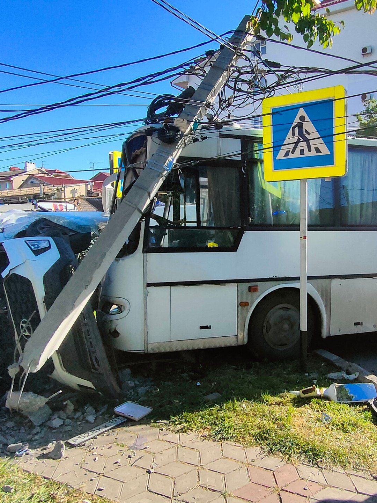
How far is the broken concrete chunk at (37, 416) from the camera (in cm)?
390.4
